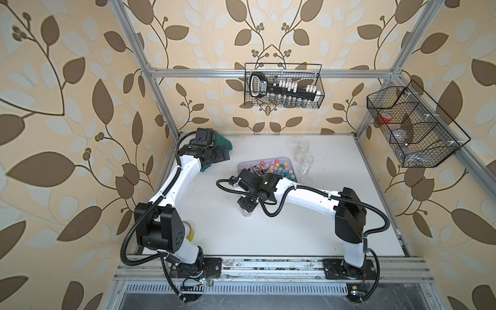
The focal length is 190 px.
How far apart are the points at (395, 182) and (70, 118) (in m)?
1.319
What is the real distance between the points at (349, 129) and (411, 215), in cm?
58.6
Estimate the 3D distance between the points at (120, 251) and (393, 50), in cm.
122.0
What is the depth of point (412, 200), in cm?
83.9
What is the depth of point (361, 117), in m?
1.162
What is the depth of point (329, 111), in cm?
113.3
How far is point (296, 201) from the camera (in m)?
0.543
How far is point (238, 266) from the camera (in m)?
0.764
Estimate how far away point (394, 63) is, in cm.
90.0
